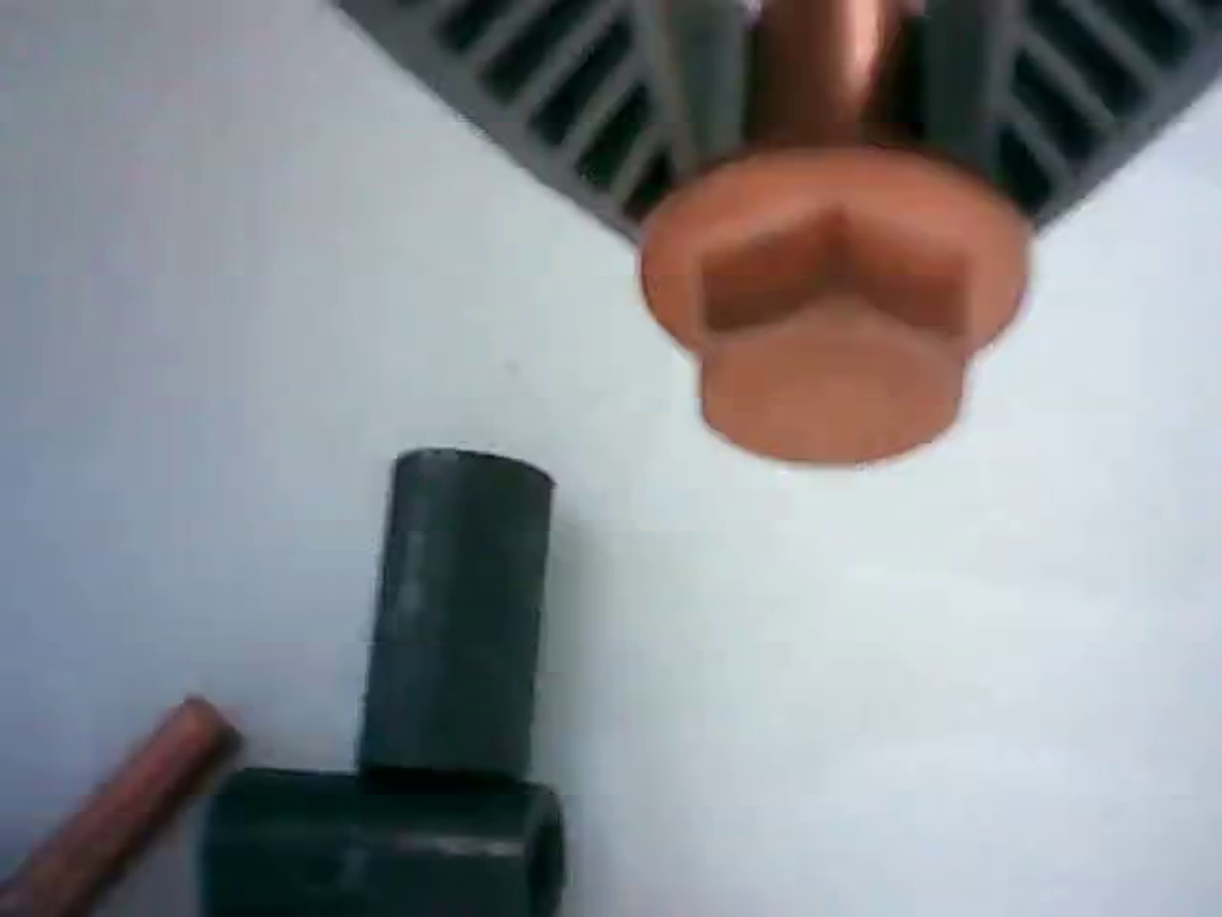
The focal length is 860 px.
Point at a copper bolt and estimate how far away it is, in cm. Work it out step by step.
Pixel: (104, 835)
Endpoints: (92, 797), (144, 847)
Apparent span = √((144 − 92)² + (847 − 797)²) = 72 px
Physical span ≈ 2.0 cm
Depth = focal length × physical span / apparent span = 860 × 2.0 / 72 = 23.9 cm
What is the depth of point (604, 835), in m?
0.24
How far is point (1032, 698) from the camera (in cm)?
24.2
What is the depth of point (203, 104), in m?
0.20
